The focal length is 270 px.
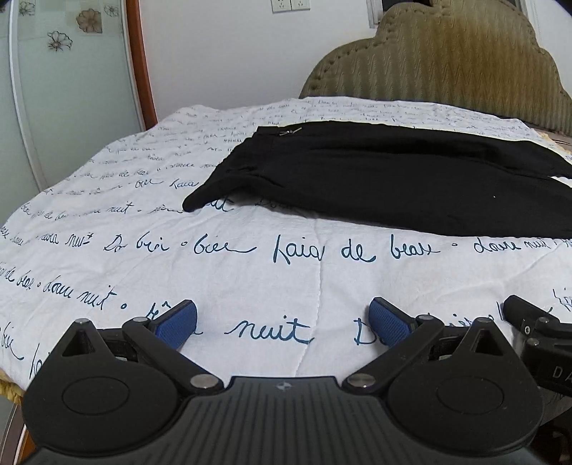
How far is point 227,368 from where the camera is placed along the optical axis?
0.397 ft

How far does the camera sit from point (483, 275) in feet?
0.49

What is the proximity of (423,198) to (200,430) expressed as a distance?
0.838ft

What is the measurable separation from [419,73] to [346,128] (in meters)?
0.91

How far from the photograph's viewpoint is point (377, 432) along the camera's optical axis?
42mm

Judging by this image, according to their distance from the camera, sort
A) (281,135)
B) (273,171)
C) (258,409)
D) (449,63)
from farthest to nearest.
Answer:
(449,63) > (281,135) > (273,171) > (258,409)

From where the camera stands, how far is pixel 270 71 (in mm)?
1086

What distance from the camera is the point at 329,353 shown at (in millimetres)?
125

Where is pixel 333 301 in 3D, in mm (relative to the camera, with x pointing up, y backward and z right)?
(-36, -153, 29)

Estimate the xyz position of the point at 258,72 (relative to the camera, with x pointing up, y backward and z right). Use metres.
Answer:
(0.800, -1.095, -0.119)

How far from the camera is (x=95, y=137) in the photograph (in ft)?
3.00

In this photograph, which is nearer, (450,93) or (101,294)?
(101,294)

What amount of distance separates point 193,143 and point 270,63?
849 mm

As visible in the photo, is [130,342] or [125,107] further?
[125,107]

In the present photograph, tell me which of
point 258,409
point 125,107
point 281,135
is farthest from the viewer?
point 125,107

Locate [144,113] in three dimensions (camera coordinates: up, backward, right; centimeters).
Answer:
(70.3, -122.9, -77.0)

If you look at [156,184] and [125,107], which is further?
[125,107]

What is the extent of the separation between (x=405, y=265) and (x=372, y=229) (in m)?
0.05

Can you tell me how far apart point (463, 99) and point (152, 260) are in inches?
56.34

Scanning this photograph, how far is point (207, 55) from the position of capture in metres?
1.07

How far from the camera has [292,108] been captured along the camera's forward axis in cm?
70.0

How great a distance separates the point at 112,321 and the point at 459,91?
1.47 m

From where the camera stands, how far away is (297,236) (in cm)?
20.6
